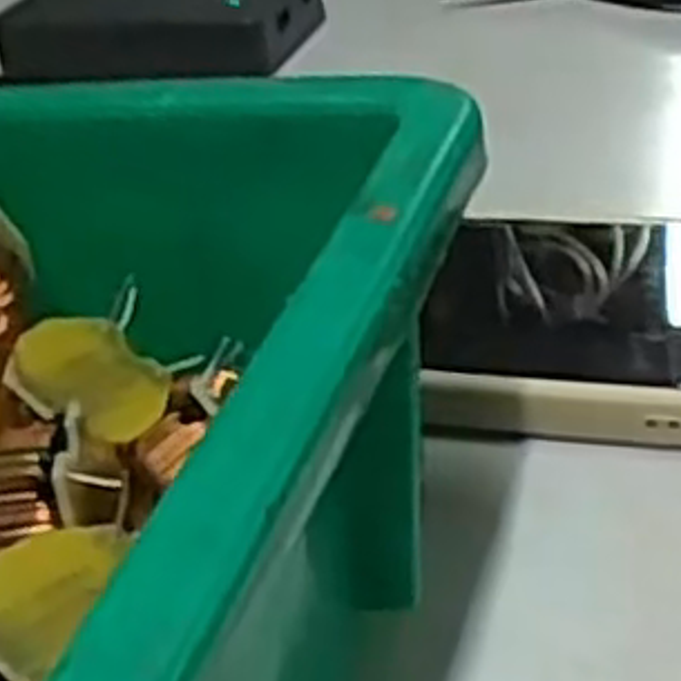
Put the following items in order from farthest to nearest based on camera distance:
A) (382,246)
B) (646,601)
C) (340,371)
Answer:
(646,601)
(382,246)
(340,371)

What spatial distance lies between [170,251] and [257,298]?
19mm

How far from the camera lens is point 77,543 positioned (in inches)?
8.21

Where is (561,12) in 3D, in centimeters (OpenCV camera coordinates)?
(8.1, -12.0, 53.1)

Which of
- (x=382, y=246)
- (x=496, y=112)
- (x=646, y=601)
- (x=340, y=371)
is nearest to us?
(x=340, y=371)

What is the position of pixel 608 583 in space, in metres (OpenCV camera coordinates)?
(0.048, 0.044, 0.255)

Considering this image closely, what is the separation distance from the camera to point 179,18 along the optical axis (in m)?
0.502

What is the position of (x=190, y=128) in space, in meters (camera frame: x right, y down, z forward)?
(-0.027, -0.039, 0.268)

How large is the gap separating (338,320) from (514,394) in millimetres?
109

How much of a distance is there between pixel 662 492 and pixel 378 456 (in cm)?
7.7

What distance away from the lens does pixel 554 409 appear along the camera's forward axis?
28.8 cm

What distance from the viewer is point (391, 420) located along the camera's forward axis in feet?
0.731

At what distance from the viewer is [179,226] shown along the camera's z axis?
0.910 feet

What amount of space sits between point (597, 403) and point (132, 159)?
10.1cm

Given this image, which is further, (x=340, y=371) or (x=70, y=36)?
(x=70, y=36)

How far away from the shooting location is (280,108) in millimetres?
263

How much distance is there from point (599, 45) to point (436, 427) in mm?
245

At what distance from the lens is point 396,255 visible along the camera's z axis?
8.14 inches

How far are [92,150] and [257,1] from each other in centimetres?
24.8

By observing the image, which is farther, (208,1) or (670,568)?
(208,1)

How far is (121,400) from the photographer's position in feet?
0.821

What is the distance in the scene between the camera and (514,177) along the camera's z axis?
44.1 cm

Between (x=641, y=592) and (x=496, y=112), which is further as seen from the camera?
(x=496, y=112)
